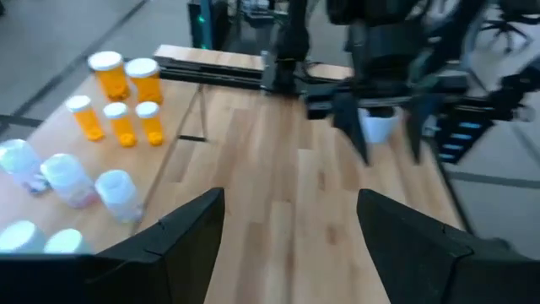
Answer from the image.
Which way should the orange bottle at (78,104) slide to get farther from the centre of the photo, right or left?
left

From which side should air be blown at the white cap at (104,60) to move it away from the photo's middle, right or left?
right

